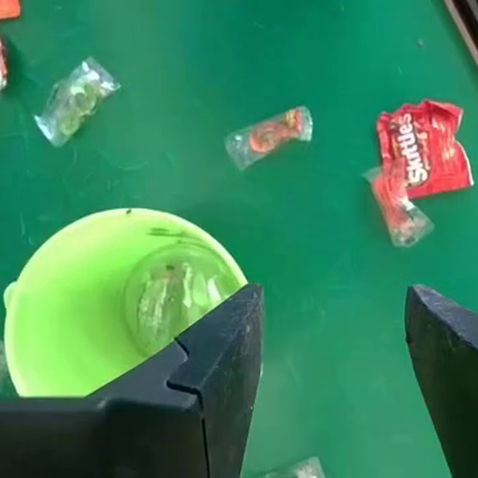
Q: How far ahead along the tool axis is the green cup from the TCP, in mm?
A: 155
Q: in gripper-cam coordinates, is the green cup an up move or a down move?
A: down
Q: Left or right of the claw is the green cup?
A: left
Q: Q: lateral offset of the red packet at (422, 152) from the end effector's fingertips. (Unit: mm) Count right as positive.
A: +87
Q: how far do I still have to push forward to be even with the red packet at (422, 152)
(Unit: mm)
A: 261
